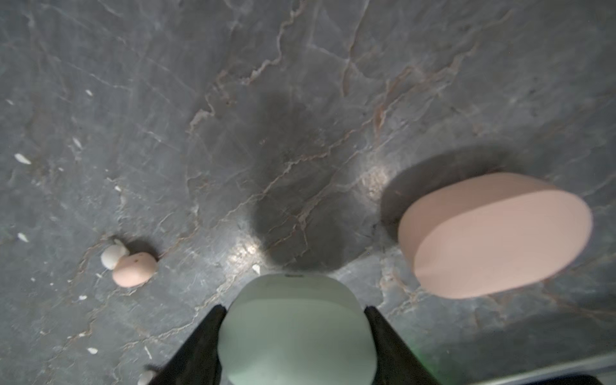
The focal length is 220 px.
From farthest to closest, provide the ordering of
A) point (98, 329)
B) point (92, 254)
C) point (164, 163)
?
point (98, 329) > point (92, 254) > point (164, 163)

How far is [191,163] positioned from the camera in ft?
0.33

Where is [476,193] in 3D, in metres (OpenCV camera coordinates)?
(0.068, 0.000, 0.080)

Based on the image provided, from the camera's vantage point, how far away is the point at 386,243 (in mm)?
111

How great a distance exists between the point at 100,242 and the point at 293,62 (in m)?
0.14

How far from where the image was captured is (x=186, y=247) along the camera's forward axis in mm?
121

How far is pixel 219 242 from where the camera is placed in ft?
0.39

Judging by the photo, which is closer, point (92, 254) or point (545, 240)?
point (545, 240)

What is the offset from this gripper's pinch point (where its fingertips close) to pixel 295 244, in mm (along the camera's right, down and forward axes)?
(1, -25, 21)

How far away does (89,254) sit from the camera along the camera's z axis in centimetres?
12.8

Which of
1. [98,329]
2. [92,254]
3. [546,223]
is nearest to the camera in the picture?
[546,223]

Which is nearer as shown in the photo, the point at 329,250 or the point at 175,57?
the point at 175,57

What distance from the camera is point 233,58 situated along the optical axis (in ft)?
0.28

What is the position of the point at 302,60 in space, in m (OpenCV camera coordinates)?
(0.003, -0.048, 0.083)

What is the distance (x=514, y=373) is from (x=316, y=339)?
6.65 inches

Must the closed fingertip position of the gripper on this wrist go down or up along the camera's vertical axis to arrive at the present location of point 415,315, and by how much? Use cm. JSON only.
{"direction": "down", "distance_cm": 1.9}

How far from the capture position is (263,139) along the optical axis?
0.313 feet

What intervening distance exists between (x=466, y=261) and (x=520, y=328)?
0.10m

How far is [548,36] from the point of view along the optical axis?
0.246 ft

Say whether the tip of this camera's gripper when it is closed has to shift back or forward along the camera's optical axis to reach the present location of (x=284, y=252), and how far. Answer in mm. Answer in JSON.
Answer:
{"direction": "forward", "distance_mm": 24}

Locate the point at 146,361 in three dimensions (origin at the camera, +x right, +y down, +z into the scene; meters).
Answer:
(-0.115, 0.122, 0.167)

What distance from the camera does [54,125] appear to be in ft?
0.33

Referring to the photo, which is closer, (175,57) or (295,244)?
(175,57)

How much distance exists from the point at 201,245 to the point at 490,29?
0.15m

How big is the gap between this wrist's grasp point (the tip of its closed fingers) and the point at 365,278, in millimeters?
49

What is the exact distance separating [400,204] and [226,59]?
9.6cm
